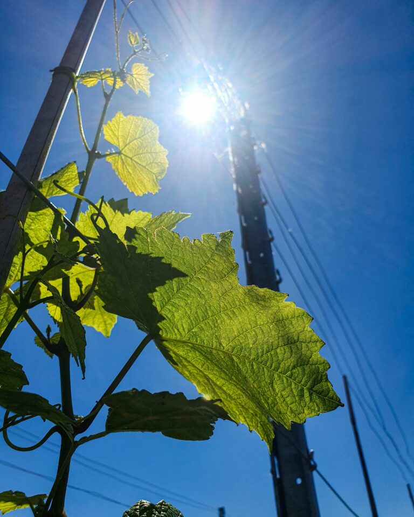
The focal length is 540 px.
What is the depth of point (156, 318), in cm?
25.9
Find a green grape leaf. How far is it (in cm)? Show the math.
Location: (219, 327)
Endpoints: (101, 232), (325, 411)
Apparent size = √((325 - 101)² + (411 - 232)²) = 287 px
Physical size ≈ 13.8 cm
Distance = focal length × physical size / apparent size = 540 × 13.8 / 287 = 26.0 cm
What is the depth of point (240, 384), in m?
0.260
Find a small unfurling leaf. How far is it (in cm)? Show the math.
Location: (137, 152)
Endpoints: (121, 111), (153, 193)
Apparent size = √((153 - 121)² + (193 - 111)²) = 88 px
Physical size ≈ 5.9 cm
Distance = focal length × physical size / apparent size = 540 × 5.9 / 88 = 36.2 cm
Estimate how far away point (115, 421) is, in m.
0.229
